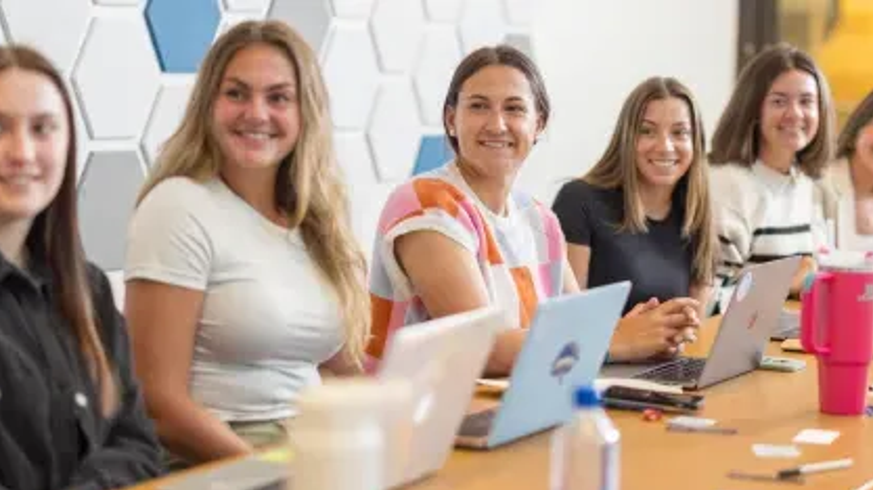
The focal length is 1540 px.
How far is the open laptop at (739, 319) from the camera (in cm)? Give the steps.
Opposite edges: (668, 382), (797, 256)
Real size ≈ 29.9 cm
Size in the image = √((797 − 668)² + (382 − 256)²) = 180 px
Depth = focal length × real size ÷ size in the image = 1540 × 29.9 ÷ 180 = 255.8 cm
